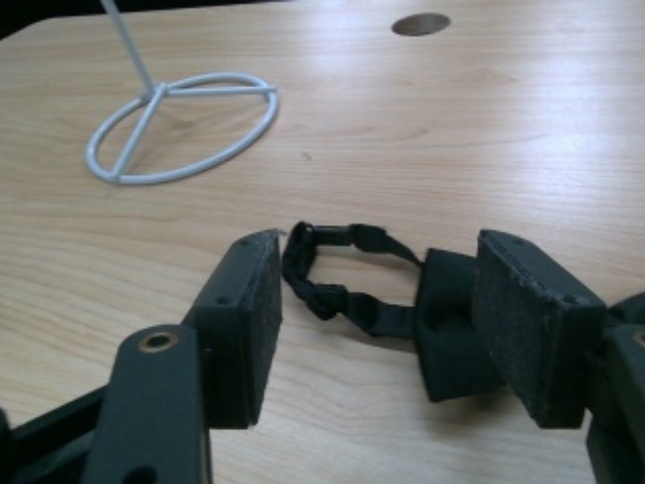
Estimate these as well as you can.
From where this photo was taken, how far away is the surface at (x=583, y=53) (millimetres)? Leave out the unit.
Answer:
283
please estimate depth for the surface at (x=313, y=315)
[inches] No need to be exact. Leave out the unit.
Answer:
7
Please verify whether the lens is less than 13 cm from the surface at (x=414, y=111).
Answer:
nope
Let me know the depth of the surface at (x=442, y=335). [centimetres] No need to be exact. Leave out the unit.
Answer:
13
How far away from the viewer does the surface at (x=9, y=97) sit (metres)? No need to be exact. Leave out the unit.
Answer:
0.43
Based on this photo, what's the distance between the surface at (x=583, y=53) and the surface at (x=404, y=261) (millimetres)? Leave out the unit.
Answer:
216
